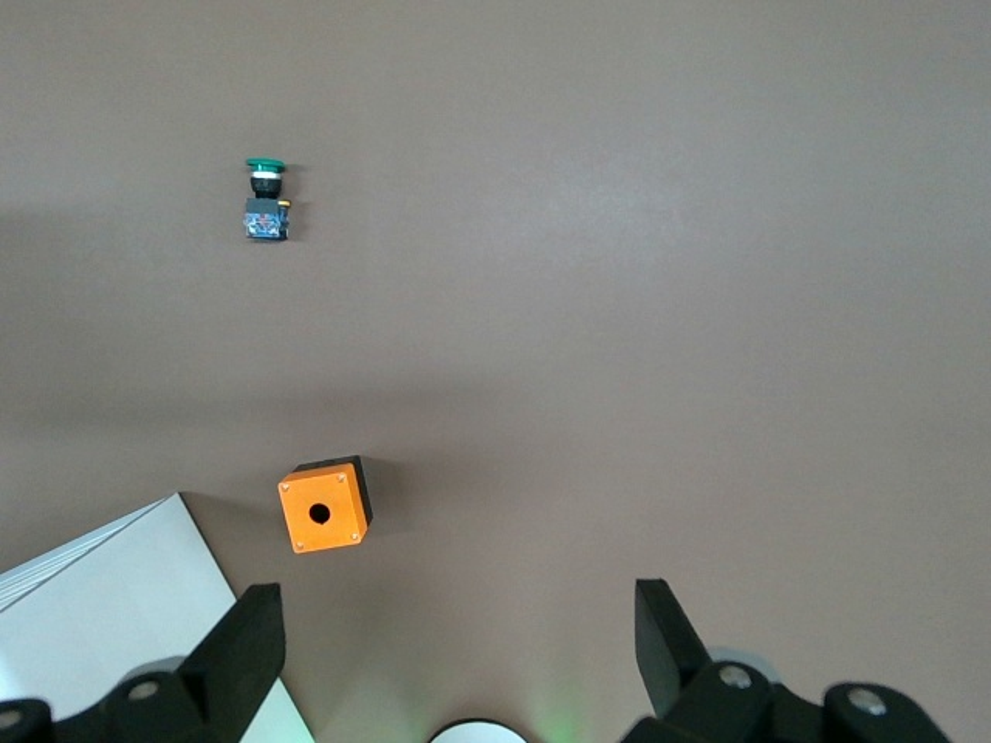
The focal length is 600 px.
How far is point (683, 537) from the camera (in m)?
0.685
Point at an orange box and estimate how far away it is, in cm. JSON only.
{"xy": [325, 494], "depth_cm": 61.3}
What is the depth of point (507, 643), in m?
0.709
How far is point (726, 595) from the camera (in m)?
0.696
